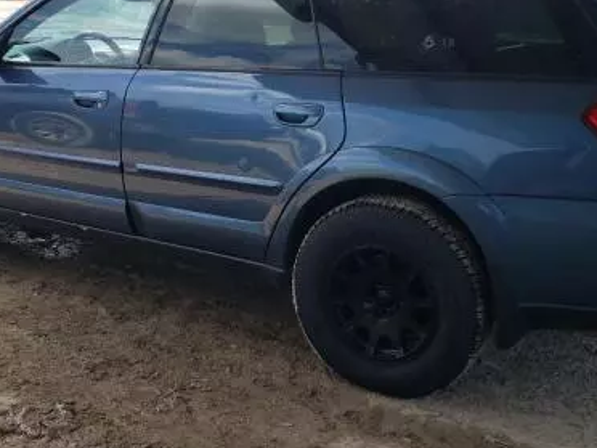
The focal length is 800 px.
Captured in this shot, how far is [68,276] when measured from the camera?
4.30 meters

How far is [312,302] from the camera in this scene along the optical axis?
316cm

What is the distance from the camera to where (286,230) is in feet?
10.5

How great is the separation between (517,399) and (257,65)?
66.5 inches

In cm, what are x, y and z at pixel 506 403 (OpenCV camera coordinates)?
(81, 70, 316)

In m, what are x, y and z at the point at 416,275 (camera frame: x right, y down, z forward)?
(0.43, 0.19, 2.94)

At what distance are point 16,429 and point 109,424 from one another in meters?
0.32

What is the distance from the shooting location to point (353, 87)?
3004mm

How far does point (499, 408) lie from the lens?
3.12 m

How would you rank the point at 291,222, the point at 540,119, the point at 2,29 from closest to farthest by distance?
the point at 540,119, the point at 291,222, the point at 2,29

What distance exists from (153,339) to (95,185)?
2.46ft

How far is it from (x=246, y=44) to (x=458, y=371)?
1.55m

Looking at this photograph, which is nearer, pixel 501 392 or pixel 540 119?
pixel 540 119

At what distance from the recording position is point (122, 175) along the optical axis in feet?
11.7

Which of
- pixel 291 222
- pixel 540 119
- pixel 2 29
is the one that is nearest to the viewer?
pixel 540 119

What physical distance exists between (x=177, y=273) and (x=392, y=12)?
1.98m

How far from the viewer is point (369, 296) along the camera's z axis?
10.1ft

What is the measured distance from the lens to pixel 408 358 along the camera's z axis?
10.0 feet

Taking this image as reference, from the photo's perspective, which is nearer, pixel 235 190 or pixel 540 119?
pixel 540 119

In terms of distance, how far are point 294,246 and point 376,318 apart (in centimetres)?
45

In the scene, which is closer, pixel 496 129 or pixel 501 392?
pixel 496 129

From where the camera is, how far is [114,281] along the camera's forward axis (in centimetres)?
423

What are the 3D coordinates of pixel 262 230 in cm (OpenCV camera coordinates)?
(-15, 2, 327)
